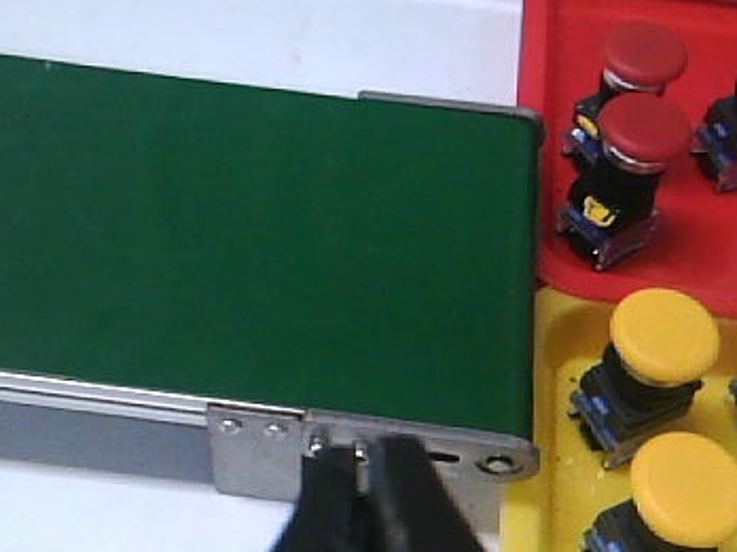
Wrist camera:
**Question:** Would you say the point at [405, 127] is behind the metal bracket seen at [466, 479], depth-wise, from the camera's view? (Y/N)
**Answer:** Y

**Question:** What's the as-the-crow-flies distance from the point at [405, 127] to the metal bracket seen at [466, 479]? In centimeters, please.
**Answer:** 14.8 centimeters

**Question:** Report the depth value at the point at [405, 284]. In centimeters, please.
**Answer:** 38.6 centimeters

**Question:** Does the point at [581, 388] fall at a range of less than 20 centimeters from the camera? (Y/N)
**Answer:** N

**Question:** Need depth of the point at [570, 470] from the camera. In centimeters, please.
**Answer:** 42.1 centimeters

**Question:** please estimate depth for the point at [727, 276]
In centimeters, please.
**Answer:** 47.7 centimeters

